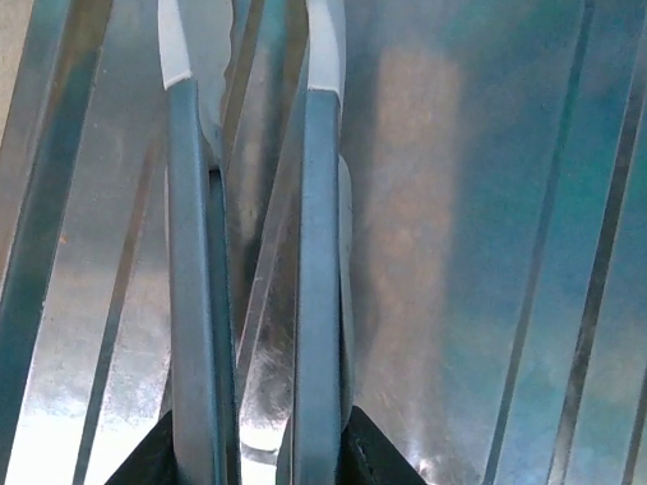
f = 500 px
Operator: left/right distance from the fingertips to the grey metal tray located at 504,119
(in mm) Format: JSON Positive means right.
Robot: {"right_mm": 78}
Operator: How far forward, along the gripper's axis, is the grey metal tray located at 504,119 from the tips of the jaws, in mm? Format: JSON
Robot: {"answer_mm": 98}
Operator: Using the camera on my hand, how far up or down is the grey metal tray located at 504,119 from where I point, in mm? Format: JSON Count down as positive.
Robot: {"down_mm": -39}
